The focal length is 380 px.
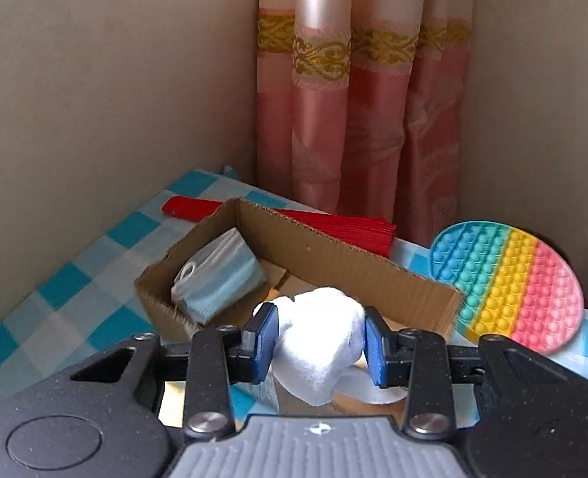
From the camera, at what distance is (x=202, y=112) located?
0.506m

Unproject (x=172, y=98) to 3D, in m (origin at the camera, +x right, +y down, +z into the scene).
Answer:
(-0.160, -0.179, 0.445)

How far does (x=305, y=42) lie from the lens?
1.312ft

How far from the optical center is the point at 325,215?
16.71 inches

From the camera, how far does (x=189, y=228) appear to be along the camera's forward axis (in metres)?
0.436

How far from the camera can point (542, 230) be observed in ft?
3.122

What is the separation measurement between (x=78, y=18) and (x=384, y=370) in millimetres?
389

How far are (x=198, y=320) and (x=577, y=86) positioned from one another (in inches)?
38.61

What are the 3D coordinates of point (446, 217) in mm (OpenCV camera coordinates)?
(430, -59, 1005)

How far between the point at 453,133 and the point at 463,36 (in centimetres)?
26.9

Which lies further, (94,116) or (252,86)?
(252,86)

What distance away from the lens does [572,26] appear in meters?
0.610

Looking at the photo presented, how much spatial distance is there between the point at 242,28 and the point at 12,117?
361mm

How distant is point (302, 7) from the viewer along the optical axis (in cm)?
38.6

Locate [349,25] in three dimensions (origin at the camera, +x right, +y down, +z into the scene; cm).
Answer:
(6.3, -25.6, 39.5)

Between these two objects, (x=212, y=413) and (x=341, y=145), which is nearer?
(x=212, y=413)

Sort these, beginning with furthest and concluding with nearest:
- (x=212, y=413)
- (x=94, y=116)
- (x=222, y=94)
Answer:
(x=222, y=94) > (x=94, y=116) > (x=212, y=413)

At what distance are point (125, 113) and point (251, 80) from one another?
24.9 centimetres

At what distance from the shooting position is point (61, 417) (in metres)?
0.053

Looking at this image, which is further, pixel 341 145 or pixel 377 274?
pixel 341 145

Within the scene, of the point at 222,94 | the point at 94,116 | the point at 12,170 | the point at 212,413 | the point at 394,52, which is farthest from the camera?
the point at 222,94

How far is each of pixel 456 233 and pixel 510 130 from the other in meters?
0.641

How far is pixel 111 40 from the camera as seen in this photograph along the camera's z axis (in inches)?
12.83
